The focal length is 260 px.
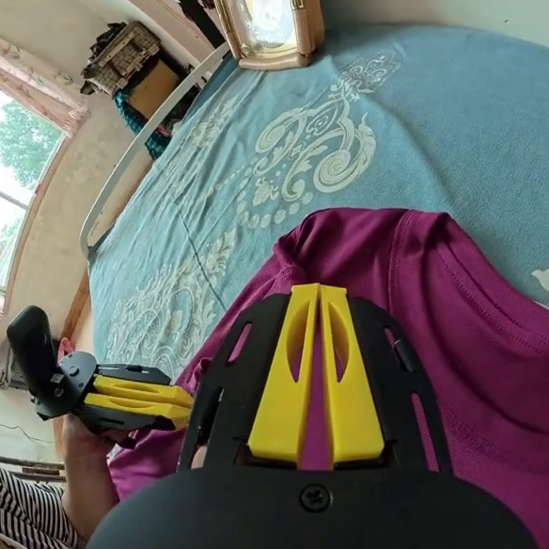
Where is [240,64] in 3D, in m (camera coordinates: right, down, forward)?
(-0.105, -0.527, 0.553)

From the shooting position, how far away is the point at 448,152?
0.177 metres

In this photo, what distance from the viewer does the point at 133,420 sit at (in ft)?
0.587

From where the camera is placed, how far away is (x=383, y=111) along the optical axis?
0.779 ft

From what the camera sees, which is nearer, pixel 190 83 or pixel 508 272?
pixel 508 272

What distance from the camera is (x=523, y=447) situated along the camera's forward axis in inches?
3.27

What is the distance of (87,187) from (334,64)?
8.792 feet

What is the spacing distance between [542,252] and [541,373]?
0.260 ft

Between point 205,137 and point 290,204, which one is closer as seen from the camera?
point 290,204

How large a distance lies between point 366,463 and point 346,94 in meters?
0.369

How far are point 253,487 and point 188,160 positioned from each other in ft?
1.913

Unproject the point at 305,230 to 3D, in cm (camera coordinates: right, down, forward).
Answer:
(2.7, -3.9, 23.2)

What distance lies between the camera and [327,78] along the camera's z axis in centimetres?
32.9

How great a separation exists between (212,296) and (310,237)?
14.1 centimetres

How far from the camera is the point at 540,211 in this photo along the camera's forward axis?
11.9 cm

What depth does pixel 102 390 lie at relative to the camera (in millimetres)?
203

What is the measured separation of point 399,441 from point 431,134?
0.806ft

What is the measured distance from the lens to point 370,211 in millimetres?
189

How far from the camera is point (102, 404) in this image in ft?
0.601

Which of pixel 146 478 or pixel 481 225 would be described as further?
pixel 146 478

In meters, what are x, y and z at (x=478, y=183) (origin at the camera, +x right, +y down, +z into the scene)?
(0.150, -0.073, 0.154)

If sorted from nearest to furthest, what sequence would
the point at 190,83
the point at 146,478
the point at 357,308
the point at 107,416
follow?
the point at 357,308 → the point at 107,416 → the point at 146,478 → the point at 190,83

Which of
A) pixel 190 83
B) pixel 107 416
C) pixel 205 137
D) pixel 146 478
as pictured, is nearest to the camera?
pixel 107 416
